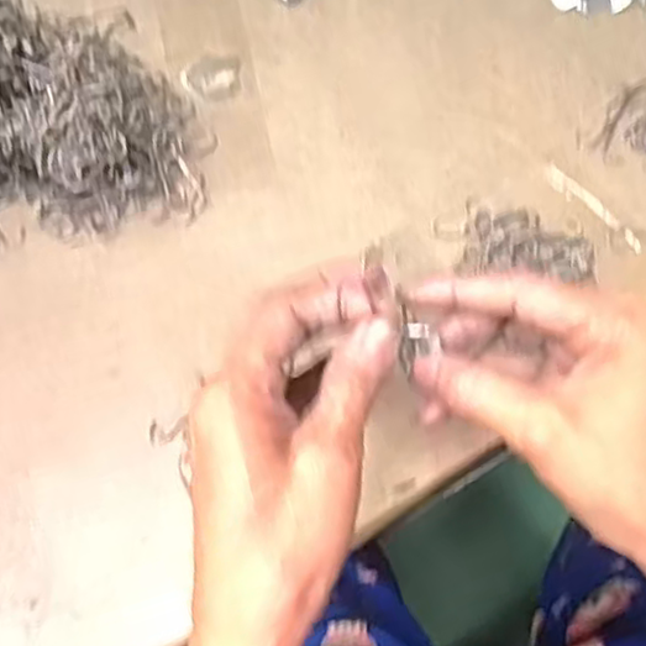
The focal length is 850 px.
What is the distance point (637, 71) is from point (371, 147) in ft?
0.531

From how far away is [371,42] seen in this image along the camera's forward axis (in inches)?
19.26

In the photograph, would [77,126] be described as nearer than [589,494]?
No

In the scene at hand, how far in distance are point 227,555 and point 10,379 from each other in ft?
0.719

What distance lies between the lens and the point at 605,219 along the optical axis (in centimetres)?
44.8

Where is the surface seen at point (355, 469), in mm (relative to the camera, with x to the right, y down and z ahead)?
(11, 47, 270)

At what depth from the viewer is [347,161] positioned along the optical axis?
1.524 feet

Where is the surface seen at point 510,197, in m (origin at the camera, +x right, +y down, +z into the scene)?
(0.102, -0.069, 0.453)

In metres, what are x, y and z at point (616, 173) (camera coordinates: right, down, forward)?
(0.163, -0.083, 0.456)

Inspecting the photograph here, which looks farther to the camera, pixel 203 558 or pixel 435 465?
pixel 435 465

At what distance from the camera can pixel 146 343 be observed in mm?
440

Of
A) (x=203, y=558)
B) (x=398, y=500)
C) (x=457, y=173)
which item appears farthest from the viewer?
(x=457, y=173)

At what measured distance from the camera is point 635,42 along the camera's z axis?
48.0 centimetres

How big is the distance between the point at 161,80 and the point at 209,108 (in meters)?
0.032

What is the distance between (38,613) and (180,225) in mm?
201

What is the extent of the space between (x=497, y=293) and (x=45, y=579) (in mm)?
261

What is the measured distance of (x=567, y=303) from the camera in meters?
0.275

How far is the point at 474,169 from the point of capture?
459mm

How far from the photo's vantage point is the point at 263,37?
491 millimetres

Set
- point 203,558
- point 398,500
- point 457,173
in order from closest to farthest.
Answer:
point 203,558 → point 398,500 → point 457,173

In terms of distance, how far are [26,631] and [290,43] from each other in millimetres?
335

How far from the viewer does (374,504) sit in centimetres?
41.3

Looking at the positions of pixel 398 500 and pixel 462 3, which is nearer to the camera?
pixel 398 500
